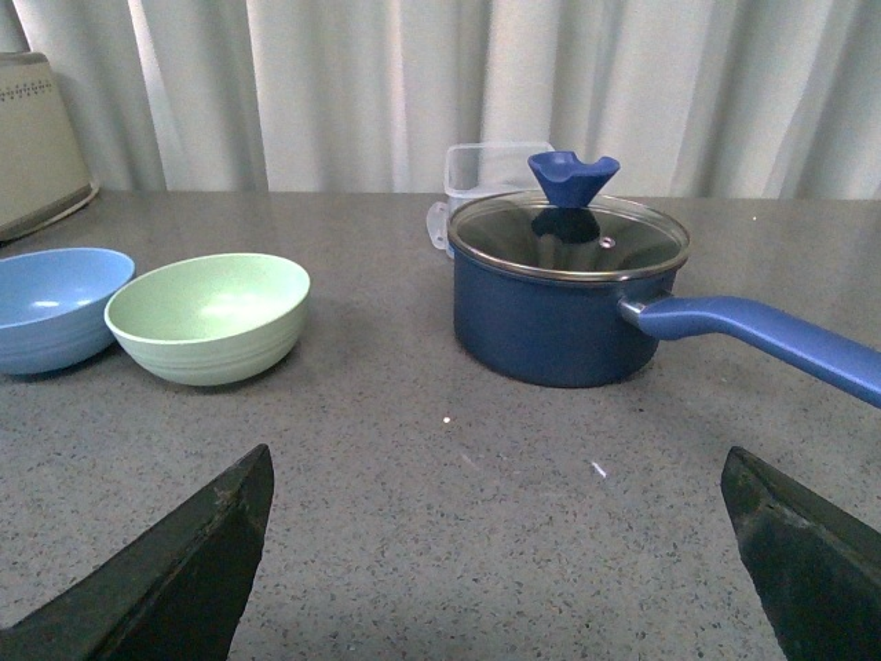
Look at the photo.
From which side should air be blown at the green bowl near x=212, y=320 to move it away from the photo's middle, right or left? right
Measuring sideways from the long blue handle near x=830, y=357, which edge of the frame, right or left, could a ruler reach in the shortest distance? right
